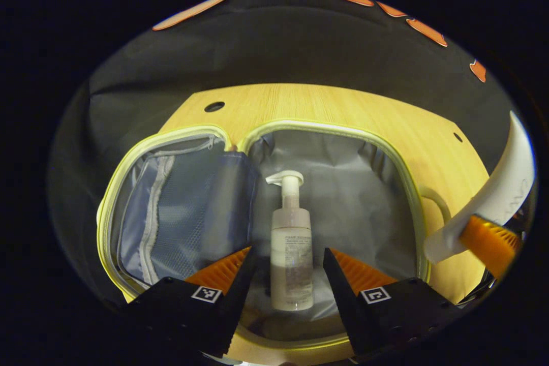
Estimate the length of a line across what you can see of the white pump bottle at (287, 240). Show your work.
Physical span ≈ 3.9 cm
Opposite edges: (270, 241), (312, 240)
Apparent span = √((312 − 270)² + (241 − 240)²) = 42 px
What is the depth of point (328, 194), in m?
0.222
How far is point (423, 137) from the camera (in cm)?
32.9
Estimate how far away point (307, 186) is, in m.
0.230
